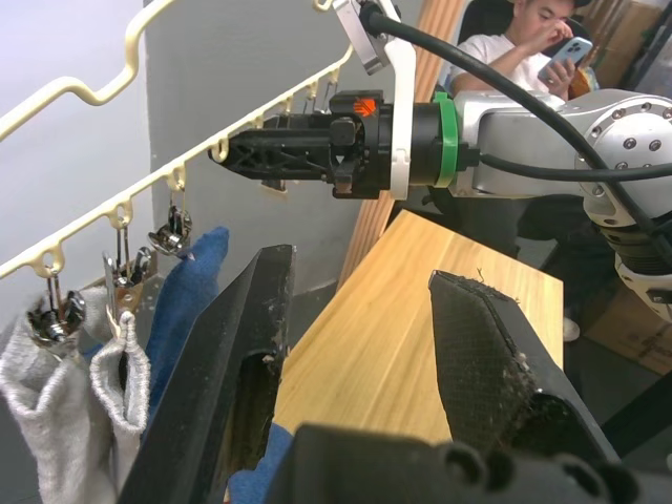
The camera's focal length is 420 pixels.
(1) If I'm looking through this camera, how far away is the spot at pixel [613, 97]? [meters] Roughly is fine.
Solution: 0.21 m
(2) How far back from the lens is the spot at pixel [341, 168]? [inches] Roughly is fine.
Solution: 9 in
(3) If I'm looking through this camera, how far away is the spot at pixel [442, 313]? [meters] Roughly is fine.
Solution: 0.09 m
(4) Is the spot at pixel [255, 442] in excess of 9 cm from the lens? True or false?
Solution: false
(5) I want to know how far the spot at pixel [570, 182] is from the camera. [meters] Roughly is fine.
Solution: 0.20 m
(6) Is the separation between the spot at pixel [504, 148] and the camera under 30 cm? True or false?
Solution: true
